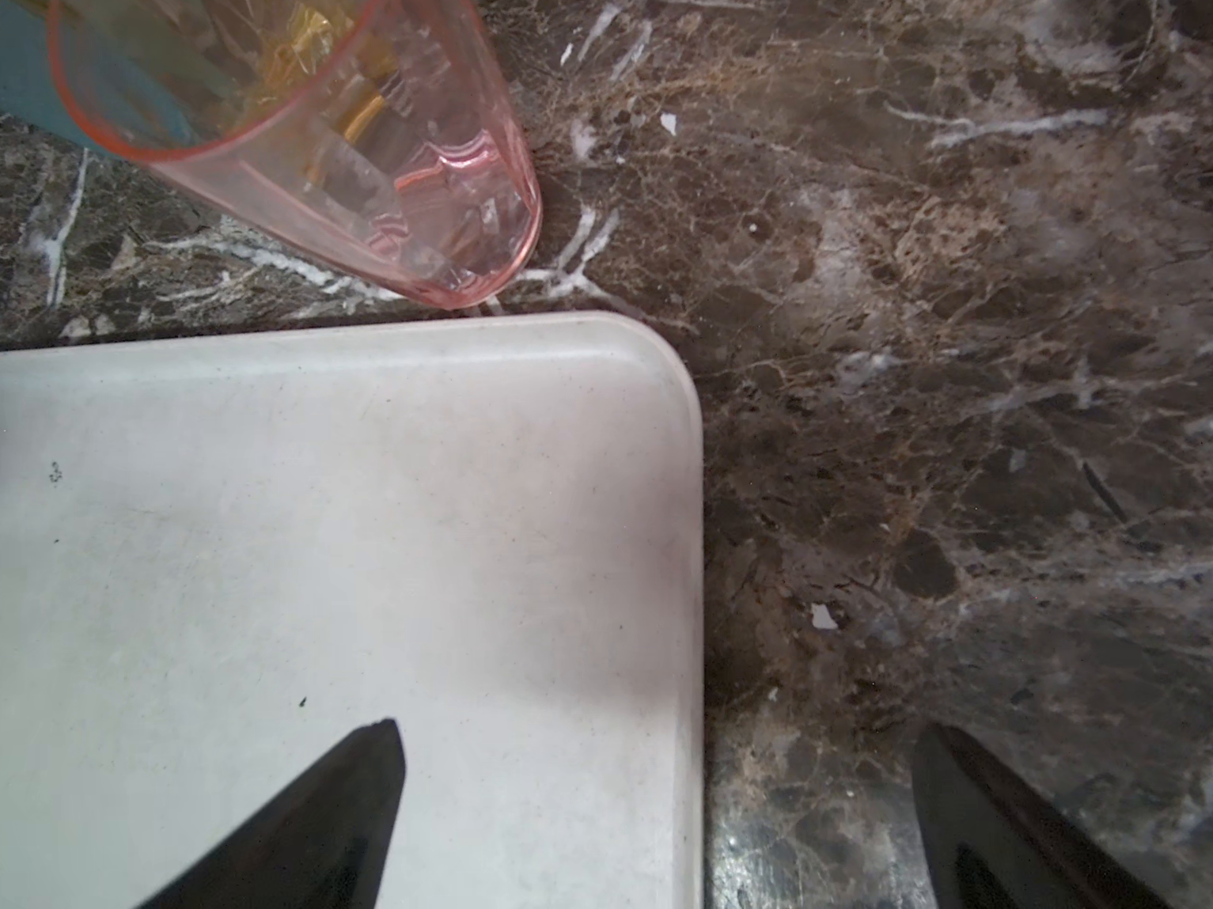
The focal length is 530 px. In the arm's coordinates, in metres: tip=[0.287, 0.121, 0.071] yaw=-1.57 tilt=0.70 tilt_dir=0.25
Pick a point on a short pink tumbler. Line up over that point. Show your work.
Short pink tumbler: at (304, 86)
Going straight down, the gripper lands at: (690, 696)
Offset right in the picture ≈ -0.055 m
Offset up in the picture ≈ 0.106 m
Picture right, in the arm's axes = (cos(yaw), sin(yaw)) = (cos(-1.57), sin(-1.57)) = (0.001, -1.000)
Picture up, in the arm's axes = (-sin(yaw), cos(yaw)) = (1.000, 0.001)
Move = offset right × picture right + offset up × picture up = -0.055 × (0.001, -1.000) + 0.106 × (1.000, 0.001) = (0.106, 0.055) m
Goal = tip + move = (0.287, 0.121) + (0.106, 0.055) = (0.393, 0.176) m
Length of the move = √(0.106² + 0.055²) = 0.119 m
Already lined up (within 0.02 m)? 0.119 ≥ 0.02, so no
